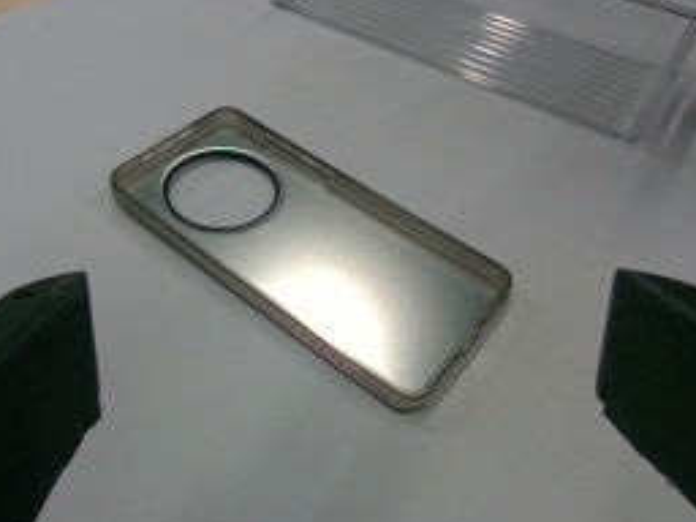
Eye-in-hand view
Please identify which of the spot at (x=362, y=172) and the spot at (x=63, y=387) is nearest the camera.
(A) the spot at (x=63, y=387)
(B) the spot at (x=362, y=172)
=> A
If you stretched a string from the spot at (x=678, y=99) straight to the spot at (x=4, y=28), how long would it be?
(A) 1088 millimeters
(B) 422 millimeters
(C) 263 millimeters
(D) 677 millimeters
=> B
So is the spot at (x=4, y=28) further from the camera than 200 millimeters, would you say?
(A) No
(B) Yes
=> B
What's the camera depth reading for the spot at (x=305, y=294)?
(A) 239 millimeters
(B) 384 millimeters
=> A
Now determine: the spot at (x=379, y=50) or the spot at (x=691, y=194), which is farther from the camera?
(A) the spot at (x=379, y=50)
(B) the spot at (x=691, y=194)
=> A
